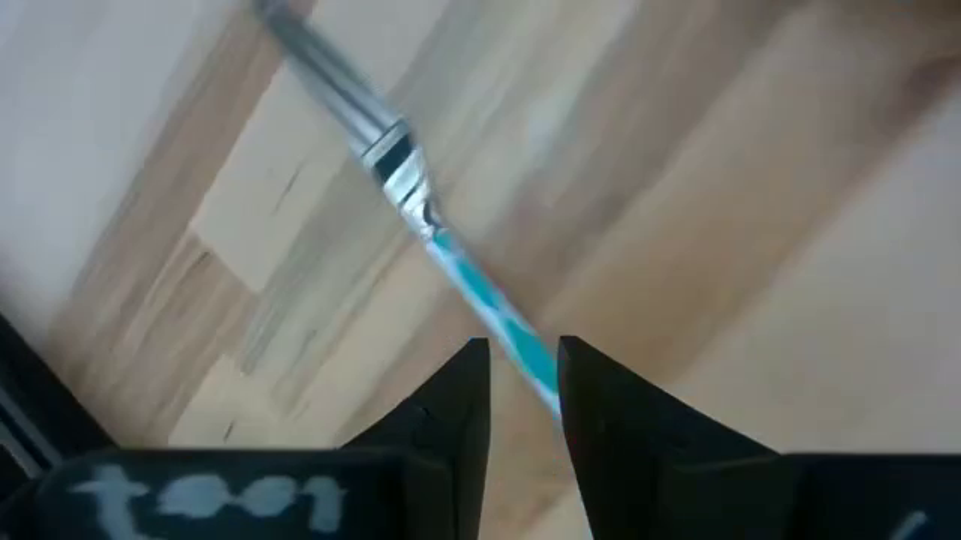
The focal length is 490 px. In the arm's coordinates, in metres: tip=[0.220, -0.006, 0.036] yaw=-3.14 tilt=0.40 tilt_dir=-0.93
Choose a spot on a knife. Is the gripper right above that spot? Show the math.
Knife: pixel (413, 210)
Going straight down, the gripper lands at: (554, 327)
Gap right in the image ≈ -0.049 m
Gap up in the image ≈ 0.039 m
Image right, in the arm's axes = (cos(yaw), sin(yaw)) = (cos(-3.14), sin(-3.14)) = (-1.000, -0.002)
Image up, in the arm's axes = (-sin(yaw), cos(yaw)) = (0.002, -1.000)
Move = gap right * image right + gap up * image up = -0.049 * (-1.000, -0.002) + 0.039 * (0.002, -1.000) = (0.049, -0.039) m
Target = tip + move = (0.220, -0.006) + (0.049, -0.039) = (0.269, -0.045) m
Distance to move = sqrt(0.049^2 + (-0.039)^2) = 0.063 m
Lined up (within 0.02 m)? 0.063 >= 0.02, so no
